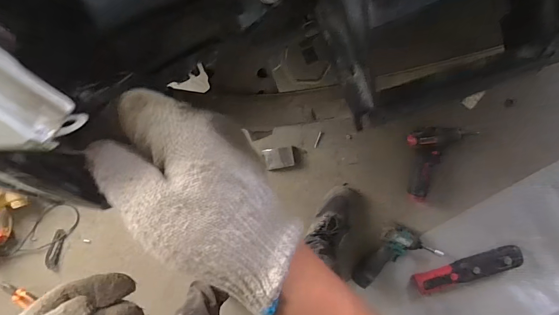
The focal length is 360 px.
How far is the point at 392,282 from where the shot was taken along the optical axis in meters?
1.029

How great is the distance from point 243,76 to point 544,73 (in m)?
0.878

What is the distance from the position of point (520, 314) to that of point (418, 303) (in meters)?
0.277

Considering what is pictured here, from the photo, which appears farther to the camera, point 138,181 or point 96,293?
point 96,293

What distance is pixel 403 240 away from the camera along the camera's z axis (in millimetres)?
996

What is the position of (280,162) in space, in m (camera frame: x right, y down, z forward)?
(0.002, 0.013, 1.020)

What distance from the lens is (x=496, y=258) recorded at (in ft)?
3.347

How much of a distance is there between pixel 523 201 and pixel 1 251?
1.610m

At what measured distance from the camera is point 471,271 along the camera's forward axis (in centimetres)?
100.8

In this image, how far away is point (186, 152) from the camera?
0.167 metres

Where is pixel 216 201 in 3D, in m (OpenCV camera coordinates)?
(-0.029, 0.020, 0.163)

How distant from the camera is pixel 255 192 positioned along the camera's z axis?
0.178 meters

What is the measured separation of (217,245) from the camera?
16.3cm

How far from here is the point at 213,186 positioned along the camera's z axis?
6.46 inches

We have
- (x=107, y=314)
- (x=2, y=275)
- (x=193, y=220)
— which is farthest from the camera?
(x=2, y=275)

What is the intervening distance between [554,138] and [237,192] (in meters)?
1.087

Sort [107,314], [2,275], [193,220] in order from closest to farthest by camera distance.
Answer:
[193,220] → [107,314] → [2,275]

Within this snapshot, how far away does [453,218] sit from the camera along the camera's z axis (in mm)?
1034

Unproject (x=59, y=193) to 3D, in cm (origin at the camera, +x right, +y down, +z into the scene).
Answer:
(-12.0, 2.0, 19.5)

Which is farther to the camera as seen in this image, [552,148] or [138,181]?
[552,148]

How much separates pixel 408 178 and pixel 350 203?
0.585 feet

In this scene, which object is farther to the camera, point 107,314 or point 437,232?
point 437,232

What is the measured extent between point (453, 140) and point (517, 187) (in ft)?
0.739
